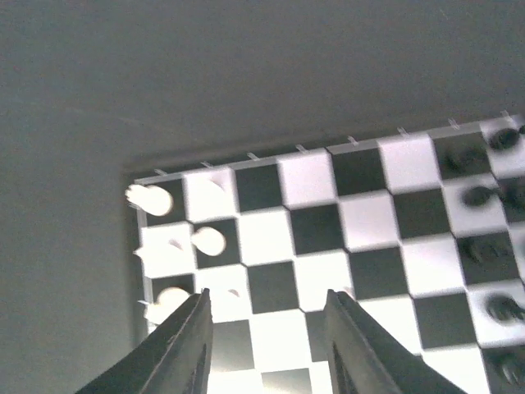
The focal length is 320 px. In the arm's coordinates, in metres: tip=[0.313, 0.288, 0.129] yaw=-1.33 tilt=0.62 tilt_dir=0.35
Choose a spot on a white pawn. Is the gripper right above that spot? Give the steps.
White pawn: at (152, 199)
Spot straight below the gripper: (280, 280)
Gap right in the picture ≈ -0.081 m
Gap up in the picture ≈ 0.051 m
Picture right, in the arm's axes = (cos(yaw), sin(yaw)) = (cos(-1.33), sin(-1.33)) = (0.238, -0.971)
Picture up, in the arm's axes = (-sin(yaw), cos(yaw)) = (0.971, 0.238)
Move = gap right × picture right + gap up × picture up = -0.081 × (0.238, -0.971) + 0.051 × (0.971, 0.238) = (0.030, 0.091) m
Goal = tip + move = (0.313, 0.288) + (0.030, 0.091) = (0.343, 0.379) m
Length of the move = √(0.030² + 0.091²) = 0.096 m
Lined up (within 0.02 m)? 0.096 ≥ 0.02, so no
